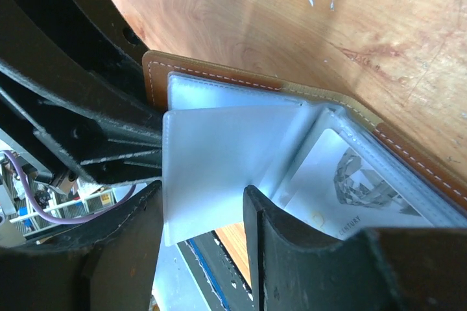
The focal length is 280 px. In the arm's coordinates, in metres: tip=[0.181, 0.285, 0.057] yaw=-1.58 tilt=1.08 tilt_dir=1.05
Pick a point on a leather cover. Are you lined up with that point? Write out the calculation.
Leather cover: pixel (163, 63)
Going straight down, the gripper lands at: (266, 167)
Error right in the picture ≈ 0.014 m (as if seen from straight overhead; perspective puts the point's pixel left of the landing spot)
Error up in the picture ≈ 0.067 m
Picture right, in the arm's axes = (cos(yaw), sin(yaw)) = (cos(-1.58), sin(-1.58)) = (-0.009, -1.000)
Picture up, in the arm's axes = (-sin(yaw), cos(yaw)) = (1.000, -0.009)
Move = error right · picture right + error up · picture up = 0.014 · (-0.009, -1.000) + 0.067 · (1.000, -0.009) = (0.067, -0.015) m
New position = tip + move = (0.181, 0.285) + (0.067, -0.015) = (0.248, 0.270) m
Distance to move = √(0.067² + (-0.015)²) = 0.069 m
Lined up (within 0.02 m)? 0.069 ≥ 0.02, so no
